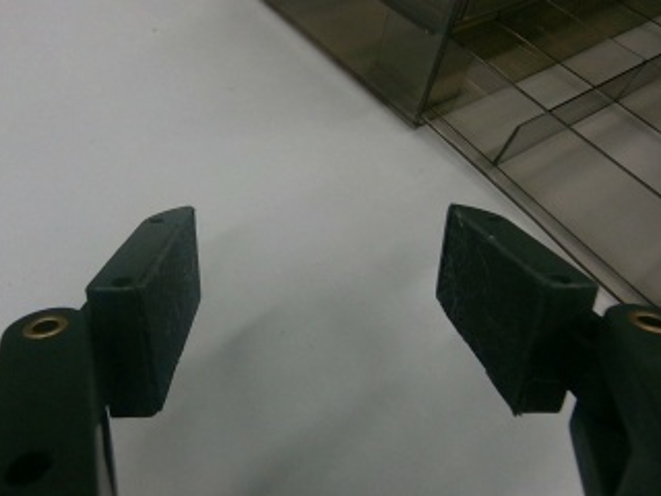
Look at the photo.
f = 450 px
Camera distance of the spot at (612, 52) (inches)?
8.9 in
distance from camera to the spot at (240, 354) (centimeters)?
11.7 cm
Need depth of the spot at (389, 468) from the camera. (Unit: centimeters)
10.6 cm
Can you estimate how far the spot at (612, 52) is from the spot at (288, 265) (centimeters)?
20.0 cm
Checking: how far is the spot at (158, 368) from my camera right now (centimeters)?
7.1 cm
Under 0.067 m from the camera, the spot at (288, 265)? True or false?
false
